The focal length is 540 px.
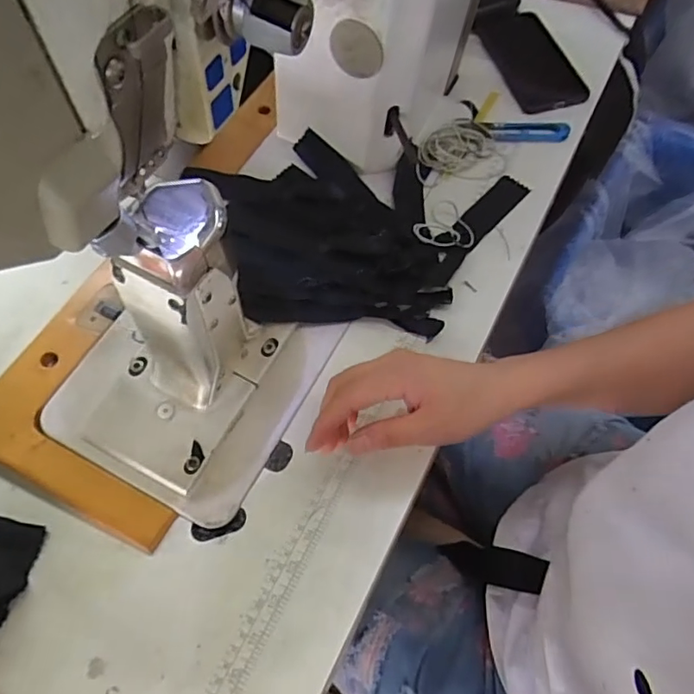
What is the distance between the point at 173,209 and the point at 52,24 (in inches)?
6.77

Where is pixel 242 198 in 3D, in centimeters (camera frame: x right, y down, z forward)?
(-10.2, -14.5, 52.2)

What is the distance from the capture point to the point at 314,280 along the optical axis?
47.8 cm

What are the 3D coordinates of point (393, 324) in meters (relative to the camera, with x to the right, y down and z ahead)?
(0.041, -0.019, 0.475)

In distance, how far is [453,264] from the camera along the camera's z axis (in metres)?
0.507

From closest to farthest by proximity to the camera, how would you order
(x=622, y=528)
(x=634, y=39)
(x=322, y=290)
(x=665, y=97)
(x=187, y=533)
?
(x=622, y=528) < (x=187, y=533) < (x=322, y=290) < (x=634, y=39) < (x=665, y=97)

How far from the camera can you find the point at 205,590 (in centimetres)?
38.8

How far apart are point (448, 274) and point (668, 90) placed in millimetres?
752

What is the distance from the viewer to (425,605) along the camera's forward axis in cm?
52.8

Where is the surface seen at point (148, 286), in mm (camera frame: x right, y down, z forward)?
(-116, -35, 311)

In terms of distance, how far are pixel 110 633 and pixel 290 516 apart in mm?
146

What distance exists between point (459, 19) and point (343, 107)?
7.89 inches

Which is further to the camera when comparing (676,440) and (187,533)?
(187,533)

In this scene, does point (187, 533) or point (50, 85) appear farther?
point (187, 533)

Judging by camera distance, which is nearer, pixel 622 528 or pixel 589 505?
pixel 622 528

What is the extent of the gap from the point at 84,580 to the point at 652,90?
1.108 metres

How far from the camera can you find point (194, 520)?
0.408 m

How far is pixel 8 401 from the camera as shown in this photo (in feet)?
1.417

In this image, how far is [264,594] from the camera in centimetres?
38.3

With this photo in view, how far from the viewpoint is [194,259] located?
0.298 m

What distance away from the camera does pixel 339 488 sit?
0.413 metres

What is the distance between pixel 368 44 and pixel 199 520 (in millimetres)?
394

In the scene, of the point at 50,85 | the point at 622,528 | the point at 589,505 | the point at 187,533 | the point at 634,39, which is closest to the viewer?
the point at 50,85
